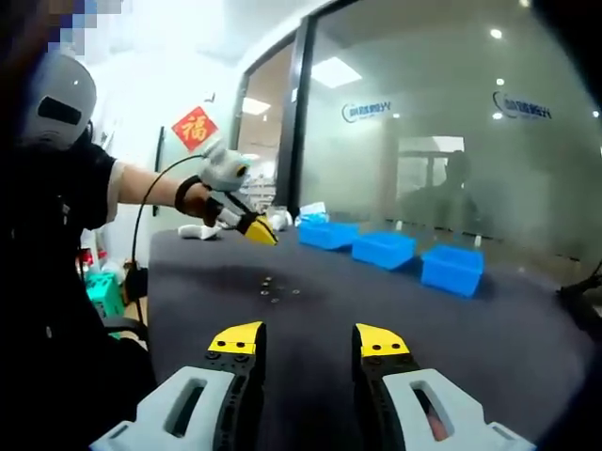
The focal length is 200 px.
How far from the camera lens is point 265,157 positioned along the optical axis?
1.440 meters

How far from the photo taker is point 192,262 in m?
0.342

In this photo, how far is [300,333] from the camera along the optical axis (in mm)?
183

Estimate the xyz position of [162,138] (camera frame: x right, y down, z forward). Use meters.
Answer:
(-1.277, -0.810, 1.228)

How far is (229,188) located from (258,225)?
8.6 cm

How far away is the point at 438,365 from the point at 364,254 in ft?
1.037

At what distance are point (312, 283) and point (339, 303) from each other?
2.80 inches

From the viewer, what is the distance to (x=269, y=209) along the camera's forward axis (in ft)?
2.792

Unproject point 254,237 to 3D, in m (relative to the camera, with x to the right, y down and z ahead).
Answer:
(-0.082, 0.008, 0.288)

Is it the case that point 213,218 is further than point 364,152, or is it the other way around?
point 364,152

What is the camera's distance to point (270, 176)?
145.8 centimetres

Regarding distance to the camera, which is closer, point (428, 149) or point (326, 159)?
point (428, 149)

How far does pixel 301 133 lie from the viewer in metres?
0.984

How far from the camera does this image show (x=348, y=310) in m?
0.232

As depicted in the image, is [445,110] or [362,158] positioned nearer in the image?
[445,110]

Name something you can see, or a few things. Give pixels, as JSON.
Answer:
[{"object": "glass wall", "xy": [442, 123]}]

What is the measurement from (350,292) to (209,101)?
2.001 metres

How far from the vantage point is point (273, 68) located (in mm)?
1286
